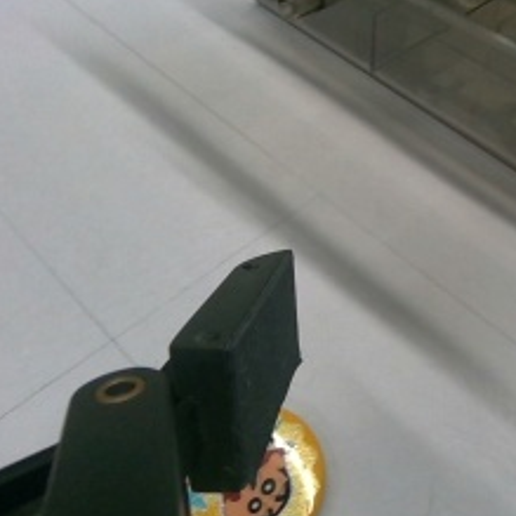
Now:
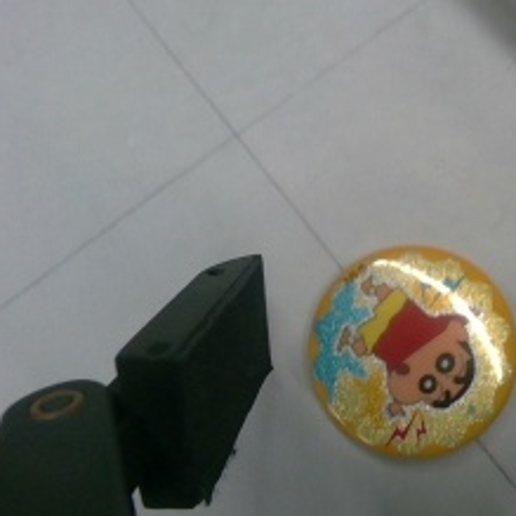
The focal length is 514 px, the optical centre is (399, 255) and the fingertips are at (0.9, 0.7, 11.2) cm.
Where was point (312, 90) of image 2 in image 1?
[173, 304]
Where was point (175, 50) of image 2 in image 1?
[69, 285]
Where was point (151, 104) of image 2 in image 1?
[45, 324]
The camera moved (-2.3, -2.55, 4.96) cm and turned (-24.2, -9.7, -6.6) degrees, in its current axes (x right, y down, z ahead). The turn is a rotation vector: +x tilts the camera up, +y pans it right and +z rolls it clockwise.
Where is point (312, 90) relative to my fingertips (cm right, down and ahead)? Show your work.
Same point in image 1: (173, 304)
Lens distortion: small
Corrected for the turn = (173, 304) rotated by (24.2, 9.7, 6.6) degrees = (270, 62)
Parallax in x = 270 − 312 = -42 px
Pixels from centre = 270 − 399 = -129 px
Depth = (focal length × move right − pixels from centre × move ahead) ÷ parallax = (514 × (-2.3) − (-129) × 4.96) ÷ (-42) = (-1182.2 − (-639.84)) ÷ (-42) = -542.36 ÷ (-42) = 12.9 cm
Right of the camera = (x − centre x) × depth ÷ focal length = (312 − 399) × 12.9 ÷ 514 = -2.2 cm
Down from the camera = (y − centre y) × depth ÷ focal length = (90 − 255) × 12.9 ÷ 514 = -4.1 cm
Offset = (right, down, depth) − fingertips = (-2.2, -4.1, 12.9) − (0.9, 0.7, 11.2) = (-3.1, -4.8, 1.7) cm
Between the fingers? no
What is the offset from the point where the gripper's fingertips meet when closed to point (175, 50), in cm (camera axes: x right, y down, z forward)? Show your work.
Same point in image 1: (69, 285)
Lens distortion: small, but there's too little parallax to triangulate reliably
Depth ≈ 12.9 cm
Right of the camera = (x − centre x) × depth ÷ focal length = (175 − 399) × 12.9 ÷ 514 = -5.6 cm
Down from the camera = (y − centre y) × depth ÷ focal length = (50 − 255) × 12.9 ÷ 514 = -5.1 cm
Offset = (right, down, depth) − fingertips = (-5.6, -5.1, 12.9) − (0.9, 0.7, 11.2) = (-6.5, -5.8, 1.7) cm
Between the fingers? no
